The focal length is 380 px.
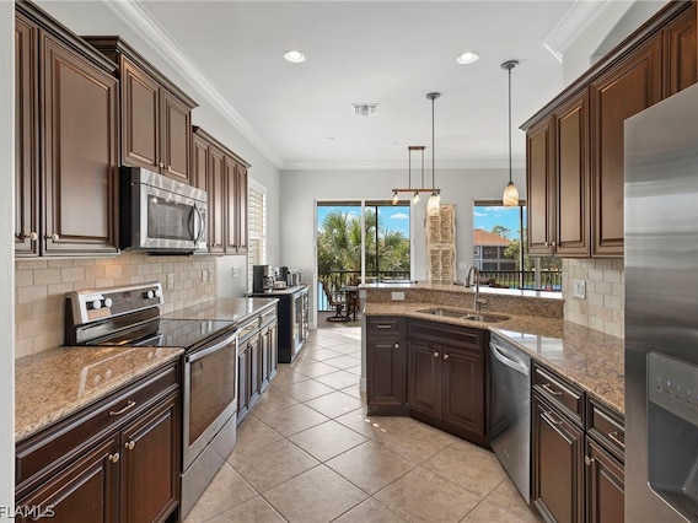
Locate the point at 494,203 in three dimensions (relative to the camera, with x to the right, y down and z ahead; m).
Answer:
(2.68, -1.07, 6.89)

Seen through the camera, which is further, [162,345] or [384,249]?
[384,249]

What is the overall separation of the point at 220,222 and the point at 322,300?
5.09 m

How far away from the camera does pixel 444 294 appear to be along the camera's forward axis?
144 inches

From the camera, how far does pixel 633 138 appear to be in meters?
1.00

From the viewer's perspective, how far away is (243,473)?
2.51 m

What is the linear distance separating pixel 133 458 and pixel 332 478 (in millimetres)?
1266

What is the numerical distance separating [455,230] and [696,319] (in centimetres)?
621

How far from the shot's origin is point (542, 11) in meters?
2.54

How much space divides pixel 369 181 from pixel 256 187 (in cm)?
232

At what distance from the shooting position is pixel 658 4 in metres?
1.98

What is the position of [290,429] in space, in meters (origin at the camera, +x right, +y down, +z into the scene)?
(-0.47, 1.37, 3.14)

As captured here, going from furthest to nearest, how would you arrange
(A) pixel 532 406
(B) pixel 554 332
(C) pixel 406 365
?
(C) pixel 406 365
(B) pixel 554 332
(A) pixel 532 406

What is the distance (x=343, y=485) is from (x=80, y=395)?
163cm

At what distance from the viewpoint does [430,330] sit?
3062 mm

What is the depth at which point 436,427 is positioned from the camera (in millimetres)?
3087

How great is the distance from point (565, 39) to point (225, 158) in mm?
2965

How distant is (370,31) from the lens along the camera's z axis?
2.79 metres

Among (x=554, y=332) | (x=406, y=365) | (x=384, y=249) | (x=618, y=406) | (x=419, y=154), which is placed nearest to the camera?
(x=618, y=406)

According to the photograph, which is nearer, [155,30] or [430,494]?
[430,494]

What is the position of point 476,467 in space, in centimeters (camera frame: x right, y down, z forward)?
(86, 138, 253)

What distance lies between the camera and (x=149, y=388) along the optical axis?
5.70ft

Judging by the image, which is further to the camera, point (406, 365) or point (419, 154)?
point (419, 154)
